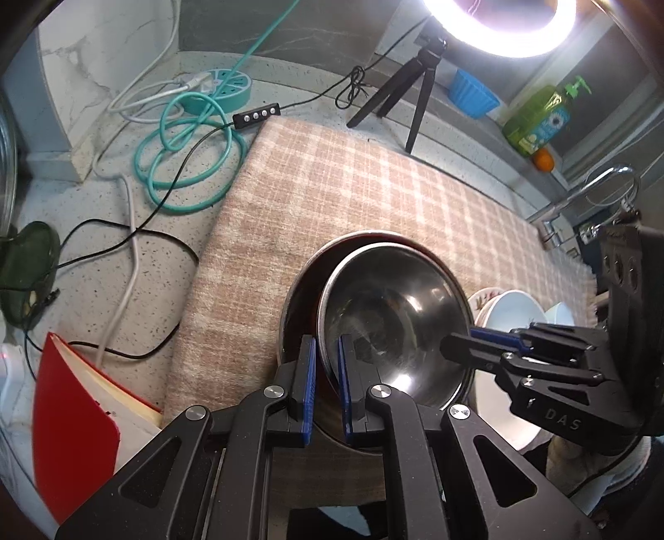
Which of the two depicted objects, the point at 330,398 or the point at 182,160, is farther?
the point at 182,160

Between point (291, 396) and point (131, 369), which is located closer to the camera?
point (291, 396)

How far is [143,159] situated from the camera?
0.234 m

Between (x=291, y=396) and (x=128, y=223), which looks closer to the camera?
(x=291, y=396)

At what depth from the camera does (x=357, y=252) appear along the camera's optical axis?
143 millimetres

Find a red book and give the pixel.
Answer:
(71,428)

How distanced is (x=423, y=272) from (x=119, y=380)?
0.269 metres

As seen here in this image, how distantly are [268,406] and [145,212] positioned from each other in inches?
9.90

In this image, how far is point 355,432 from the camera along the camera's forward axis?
0.065 metres

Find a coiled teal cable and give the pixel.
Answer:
[185,182]

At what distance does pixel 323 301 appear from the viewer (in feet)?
0.410

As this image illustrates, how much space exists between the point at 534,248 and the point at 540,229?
0.212 feet

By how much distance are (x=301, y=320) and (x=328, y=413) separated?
0.052 metres

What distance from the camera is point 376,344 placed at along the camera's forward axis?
0.167 m

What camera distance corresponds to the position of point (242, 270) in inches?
7.92

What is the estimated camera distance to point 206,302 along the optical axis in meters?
0.182

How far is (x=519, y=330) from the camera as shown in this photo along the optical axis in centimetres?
14.3

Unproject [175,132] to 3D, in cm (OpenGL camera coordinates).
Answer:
(-20.6, 19.4, -26.0)

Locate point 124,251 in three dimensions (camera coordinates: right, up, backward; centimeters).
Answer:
(-20.4, 2.5, -19.6)

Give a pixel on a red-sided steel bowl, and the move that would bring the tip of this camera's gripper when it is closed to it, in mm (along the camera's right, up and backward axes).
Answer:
(390,320), offset (44, 4, -41)
